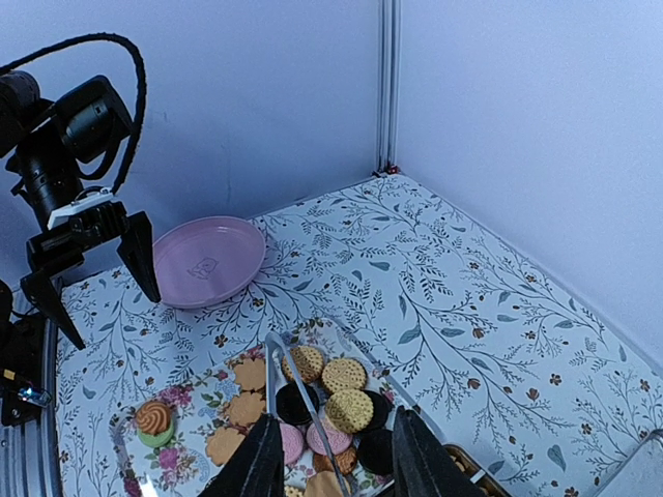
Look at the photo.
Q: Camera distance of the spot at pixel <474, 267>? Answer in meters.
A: Roughly 0.499 m
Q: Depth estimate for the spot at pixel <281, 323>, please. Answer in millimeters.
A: Roughly 436 mm
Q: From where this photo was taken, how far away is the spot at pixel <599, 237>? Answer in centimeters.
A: Roughly 39.6 cm
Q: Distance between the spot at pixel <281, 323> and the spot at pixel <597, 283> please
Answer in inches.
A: Roughly 17.9 in
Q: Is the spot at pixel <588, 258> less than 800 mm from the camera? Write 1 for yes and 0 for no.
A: 1
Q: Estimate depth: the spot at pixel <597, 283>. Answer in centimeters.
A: Roughly 41.5 cm
